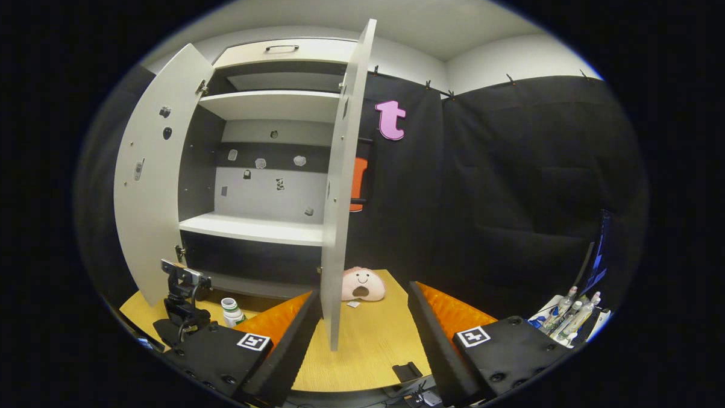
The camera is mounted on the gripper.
**how far apart the point at 482,158 and the point at 237,194
In millimetres, please. Return JSON.**
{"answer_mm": 1302}

**In this picture, how far from the camera is the point at 334,288 (millimetres)? Return JSON.**
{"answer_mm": 269}

**how far away is the point at 346,303 from the point at 317,95
In millimetres, please. Return JSON.**
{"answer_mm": 888}

